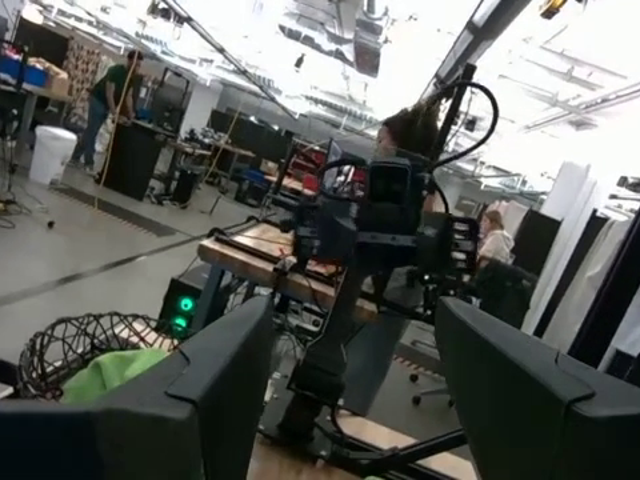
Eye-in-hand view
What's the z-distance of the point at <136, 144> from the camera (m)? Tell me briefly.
The point at <136, 144> has a depth from the camera of 5.527 metres.
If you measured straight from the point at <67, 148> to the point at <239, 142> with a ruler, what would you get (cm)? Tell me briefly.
From the point at <67, 148> to the point at <239, 142> it is 206.4 centimetres.
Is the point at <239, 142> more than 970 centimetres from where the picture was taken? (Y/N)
N.
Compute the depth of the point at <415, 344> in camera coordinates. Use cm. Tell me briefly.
Looking through the camera, the point at <415, 344> is about 369.3 centimetres away.
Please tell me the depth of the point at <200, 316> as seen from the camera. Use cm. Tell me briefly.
The z-distance from the camera to the point at <200, 316> is 211.9 centimetres.
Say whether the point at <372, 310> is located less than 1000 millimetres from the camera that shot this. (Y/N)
N.
